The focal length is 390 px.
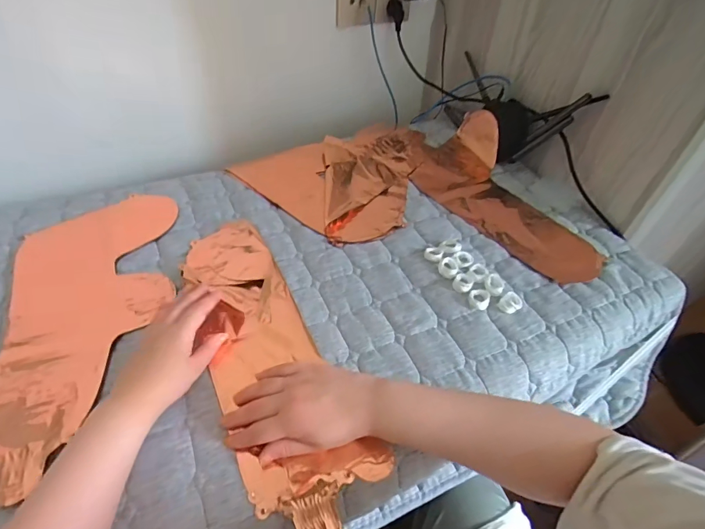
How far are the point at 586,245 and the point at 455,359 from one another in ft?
1.02

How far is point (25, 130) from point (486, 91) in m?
0.86

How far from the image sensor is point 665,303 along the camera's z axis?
22.24 inches

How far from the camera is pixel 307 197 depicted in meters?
0.67

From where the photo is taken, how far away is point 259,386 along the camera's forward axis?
420mm

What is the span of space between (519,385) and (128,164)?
0.81 metres

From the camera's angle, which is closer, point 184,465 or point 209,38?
point 184,465

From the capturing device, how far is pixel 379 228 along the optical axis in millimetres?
632

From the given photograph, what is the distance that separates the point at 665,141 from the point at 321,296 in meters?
0.51

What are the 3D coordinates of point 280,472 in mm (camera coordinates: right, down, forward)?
(-73, 209, 391)

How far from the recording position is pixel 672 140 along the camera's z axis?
0.52m

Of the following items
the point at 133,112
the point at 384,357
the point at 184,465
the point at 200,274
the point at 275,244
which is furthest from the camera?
the point at 133,112

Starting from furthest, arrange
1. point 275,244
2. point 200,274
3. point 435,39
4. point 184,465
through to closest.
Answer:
point 435,39, point 275,244, point 200,274, point 184,465

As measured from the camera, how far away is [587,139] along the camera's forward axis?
62.8cm

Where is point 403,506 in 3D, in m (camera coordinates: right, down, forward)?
(0.071, 0.339, 0.542)

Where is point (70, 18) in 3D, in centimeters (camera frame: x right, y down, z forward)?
(-48.3, -42.1, 68.1)

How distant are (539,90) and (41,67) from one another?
87.5cm

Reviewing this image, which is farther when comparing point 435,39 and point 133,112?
point 435,39

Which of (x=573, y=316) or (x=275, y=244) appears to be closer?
(x=573, y=316)

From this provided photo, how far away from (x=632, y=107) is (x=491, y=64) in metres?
0.29

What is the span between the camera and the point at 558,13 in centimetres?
62.1

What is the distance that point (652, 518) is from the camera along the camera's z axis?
28.2 centimetres

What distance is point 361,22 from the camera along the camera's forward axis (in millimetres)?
793
